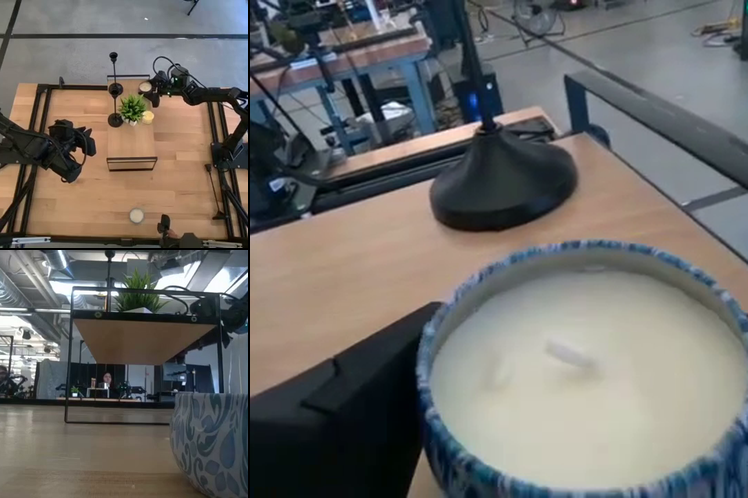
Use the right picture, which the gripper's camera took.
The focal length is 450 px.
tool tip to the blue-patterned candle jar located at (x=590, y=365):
2.9 centimeters
